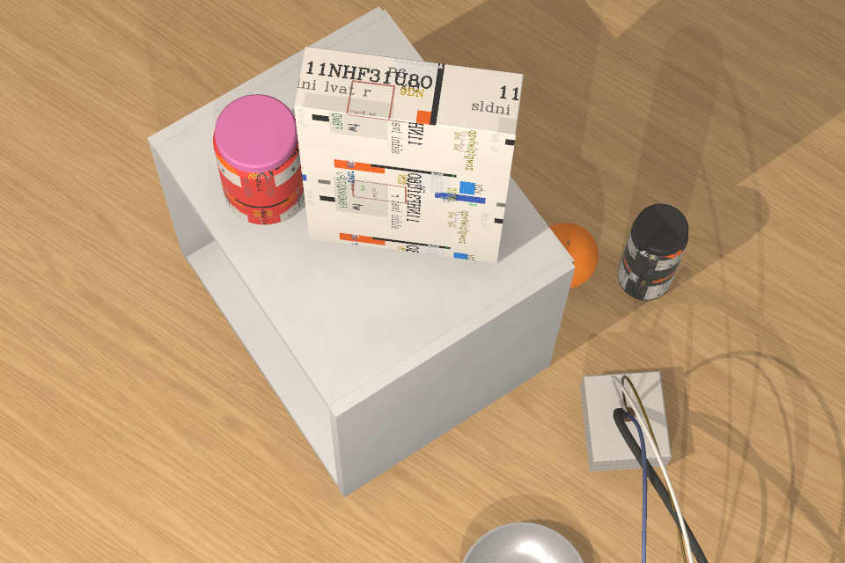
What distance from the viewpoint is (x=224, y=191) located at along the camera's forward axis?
169.4 centimetres

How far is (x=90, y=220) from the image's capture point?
2.057 m

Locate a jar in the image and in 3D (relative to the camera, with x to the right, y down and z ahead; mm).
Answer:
[259,159], at (-153, -114, 1603)

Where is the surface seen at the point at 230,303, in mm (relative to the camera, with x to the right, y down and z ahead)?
(-226, 26, 2006)

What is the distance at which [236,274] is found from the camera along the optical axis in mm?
2020

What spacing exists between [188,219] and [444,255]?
374 mm

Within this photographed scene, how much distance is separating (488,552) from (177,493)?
1.172ft

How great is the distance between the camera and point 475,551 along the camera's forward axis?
188.9cm

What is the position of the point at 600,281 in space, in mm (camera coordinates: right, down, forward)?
(213, -1, 2039)

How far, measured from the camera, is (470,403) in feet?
6.300

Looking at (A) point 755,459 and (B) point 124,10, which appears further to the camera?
(B) point 124,10

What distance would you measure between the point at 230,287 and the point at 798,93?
2.453ft

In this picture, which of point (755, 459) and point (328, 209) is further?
point (755, 459)

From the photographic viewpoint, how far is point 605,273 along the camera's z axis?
6.701ft

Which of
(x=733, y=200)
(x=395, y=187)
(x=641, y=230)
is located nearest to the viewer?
(x=395, y=187)

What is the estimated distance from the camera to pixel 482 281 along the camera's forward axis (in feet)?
5.594

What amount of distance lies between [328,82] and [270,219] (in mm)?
277

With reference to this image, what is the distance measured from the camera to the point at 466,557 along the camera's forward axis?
6.170 feet
